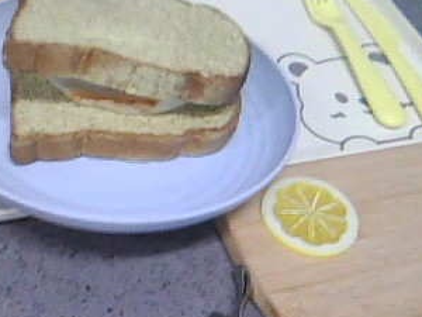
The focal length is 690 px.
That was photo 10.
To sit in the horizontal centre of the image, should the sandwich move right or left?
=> right
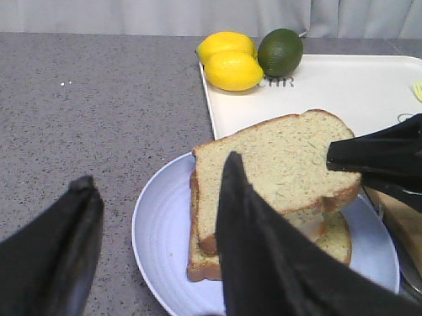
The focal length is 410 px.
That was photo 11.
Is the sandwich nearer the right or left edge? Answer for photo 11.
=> right
